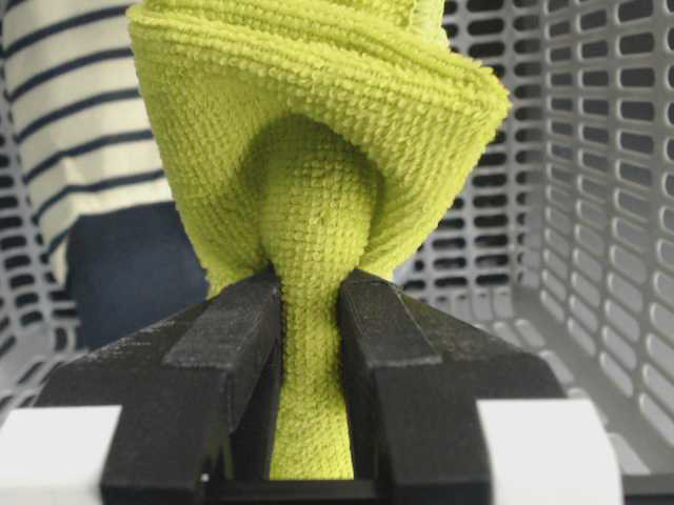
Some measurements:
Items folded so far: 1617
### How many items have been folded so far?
So far, 1617 items have been folded.

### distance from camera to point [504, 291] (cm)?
45.9

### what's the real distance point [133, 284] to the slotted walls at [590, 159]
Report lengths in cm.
26.7

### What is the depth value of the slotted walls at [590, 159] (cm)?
38.5

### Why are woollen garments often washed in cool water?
Cool water helps to prevent woollen garments from shrinking.

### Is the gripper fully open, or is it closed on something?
Closed on something

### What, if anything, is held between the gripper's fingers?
The gripper is holding a yellow cloth with a towel-like texture.

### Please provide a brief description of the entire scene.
A gripper with black fingers is pinching a yellow, towel-like cloth above a grey plastic basket with slotted sides. Inside the basket, on the left, there is cream fabric with dark stripes and a dark navy area beneath it.

